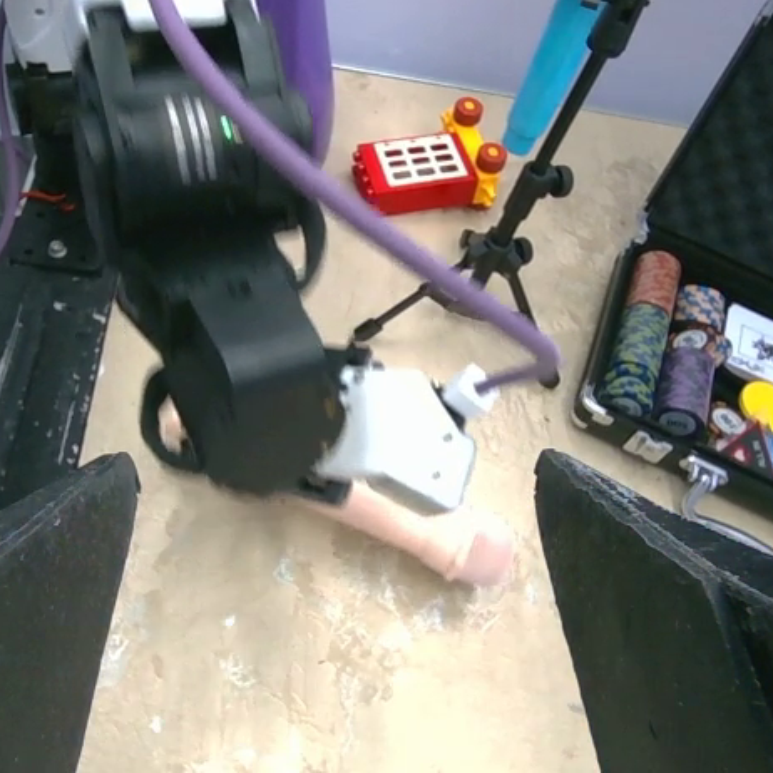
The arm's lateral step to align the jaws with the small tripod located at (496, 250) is 11.7 cm to the right.
